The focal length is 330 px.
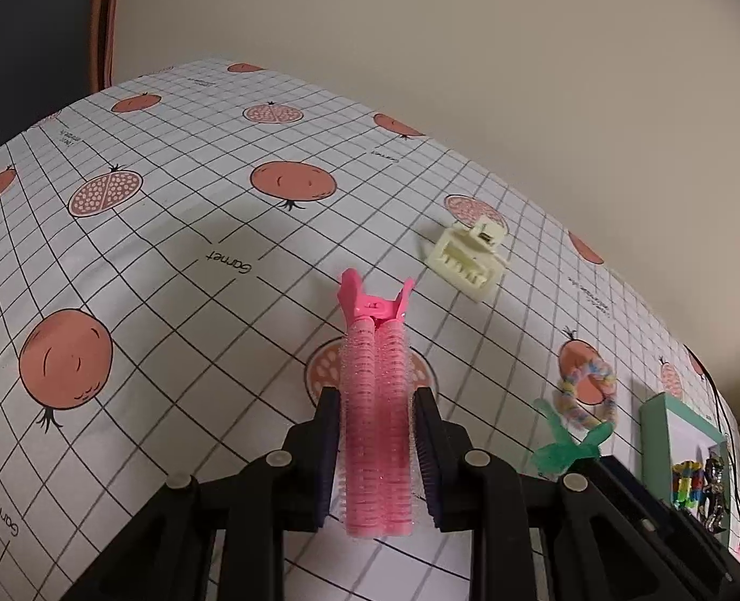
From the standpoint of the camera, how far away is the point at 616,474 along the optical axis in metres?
0.106

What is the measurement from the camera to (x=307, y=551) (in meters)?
0.111

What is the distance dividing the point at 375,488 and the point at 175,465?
0.302 feet

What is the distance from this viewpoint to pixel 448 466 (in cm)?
7.6

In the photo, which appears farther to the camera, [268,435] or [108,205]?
[108,205]

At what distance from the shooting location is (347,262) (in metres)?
0.219

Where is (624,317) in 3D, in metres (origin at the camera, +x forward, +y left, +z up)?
(0.301, -0.297, -0.017)

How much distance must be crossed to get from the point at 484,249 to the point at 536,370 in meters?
0.095

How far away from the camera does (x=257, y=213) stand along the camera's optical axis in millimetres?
223

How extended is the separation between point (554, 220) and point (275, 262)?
35.0 cm

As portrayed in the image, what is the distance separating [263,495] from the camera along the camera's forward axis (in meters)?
0.062

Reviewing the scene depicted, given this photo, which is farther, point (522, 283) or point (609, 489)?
point (522, 283)

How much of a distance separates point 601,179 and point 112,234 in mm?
526

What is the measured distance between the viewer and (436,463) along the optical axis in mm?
78

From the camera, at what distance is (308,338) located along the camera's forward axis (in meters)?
0.177

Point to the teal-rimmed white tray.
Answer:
[659,428]

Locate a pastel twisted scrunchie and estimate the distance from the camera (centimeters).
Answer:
(587, 390), 21.6 centimeters

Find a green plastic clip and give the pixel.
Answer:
[568,441]

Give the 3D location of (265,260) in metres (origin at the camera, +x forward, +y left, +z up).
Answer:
(0.200, 0.066, 0.026)

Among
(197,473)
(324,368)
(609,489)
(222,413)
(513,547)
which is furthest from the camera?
(324,368)
